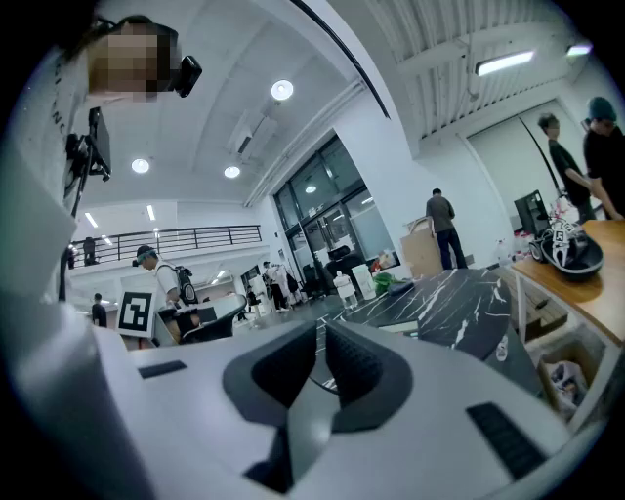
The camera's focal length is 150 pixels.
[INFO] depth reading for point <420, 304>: 45 centimetres
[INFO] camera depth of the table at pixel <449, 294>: 40 centimetres
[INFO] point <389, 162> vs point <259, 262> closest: point <389, 162>
